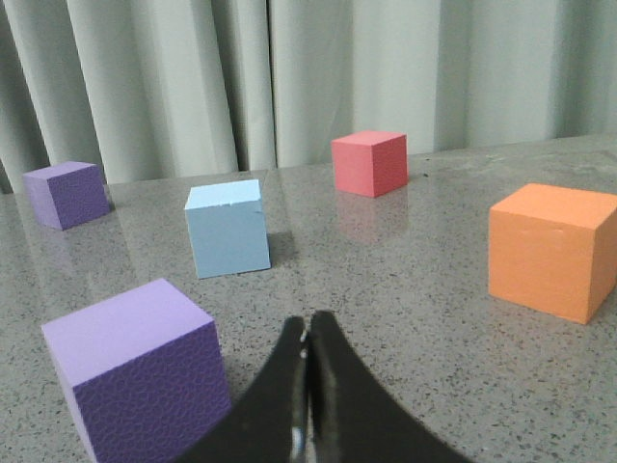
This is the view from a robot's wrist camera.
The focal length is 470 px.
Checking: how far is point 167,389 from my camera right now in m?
0.205 m
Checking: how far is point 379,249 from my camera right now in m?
0.404 m
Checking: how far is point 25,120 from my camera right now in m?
0.712 m
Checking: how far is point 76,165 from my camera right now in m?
0.556 m
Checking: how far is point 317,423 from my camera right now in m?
0.092 m
